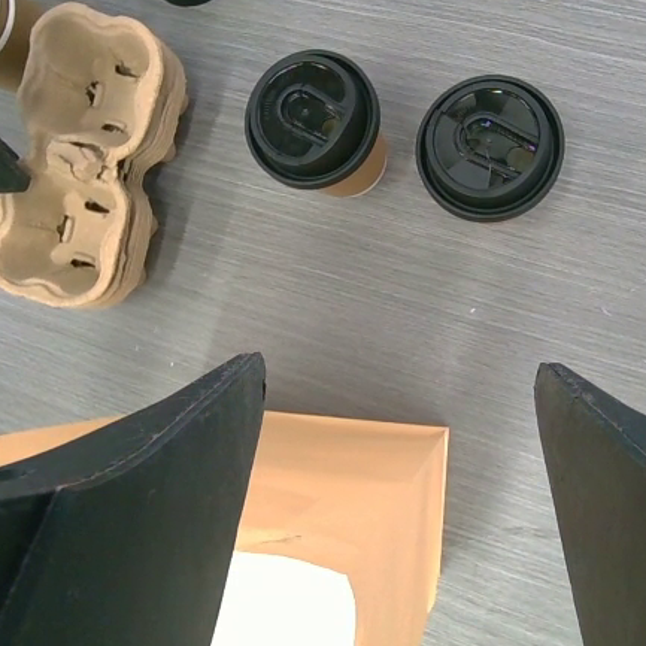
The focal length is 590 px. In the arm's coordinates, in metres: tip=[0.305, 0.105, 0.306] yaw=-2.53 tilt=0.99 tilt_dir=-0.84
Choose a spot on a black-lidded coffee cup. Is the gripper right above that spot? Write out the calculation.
Black-lidded coffee cup: at (314, 138)
Spot straight below the gripper: (475, 368)
Offset right in the picture ~ -0.091 m
Offset up in the picture ~ 0.140 m
Picture right, in the arm's axes = (cos(yaw), sin(yaw)) = (cos(-2.53), sin(-2.53)) = (-0.819, -0.574)
Picture up, in the arm's axes = (-sin(yaw), cos(yaw)) = (0.574, -0.819)
Move = offset right * picture right + offset up * picture up = -0.091 * (-0.819, -0.574) + 0.140 * (0.574, -0.819) = (0.155, -0.062) m
New position = tip + move = (0.305, 0.105) + (0.155, -0.062) = (0.460, 0.043) m
Distance to move = sqrt(0.155**2 + (-0.062)**2) = 0.167 m
Lined up (within 0.02 m)? 0.167 >= 0.02, so no
